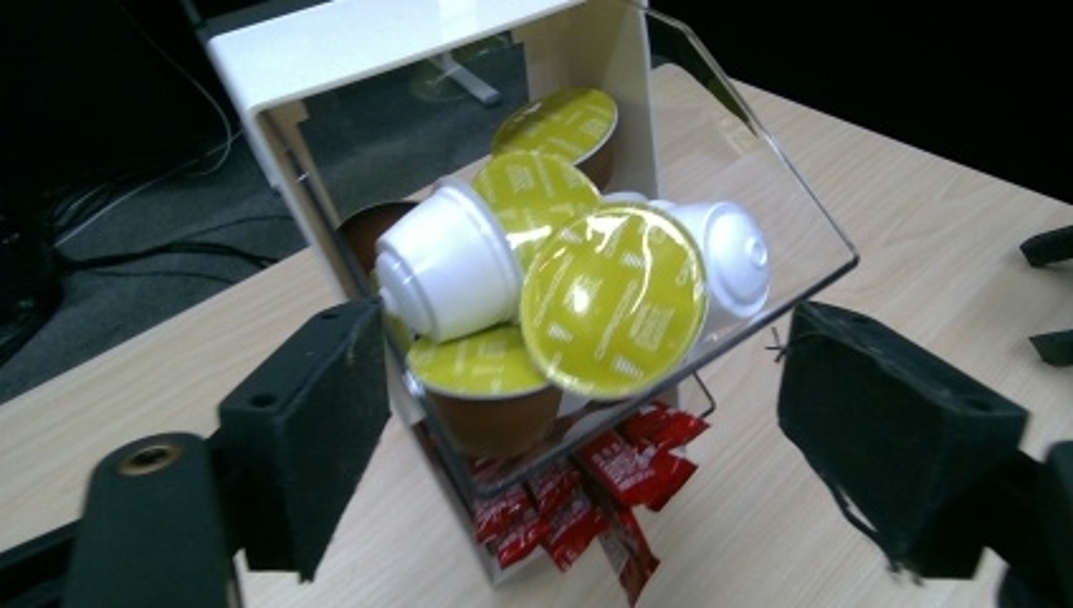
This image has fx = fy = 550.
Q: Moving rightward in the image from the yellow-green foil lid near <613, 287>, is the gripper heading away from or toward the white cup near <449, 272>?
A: Away from
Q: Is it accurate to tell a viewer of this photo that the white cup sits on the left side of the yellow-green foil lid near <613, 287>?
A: Yes
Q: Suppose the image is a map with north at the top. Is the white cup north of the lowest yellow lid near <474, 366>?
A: Yes
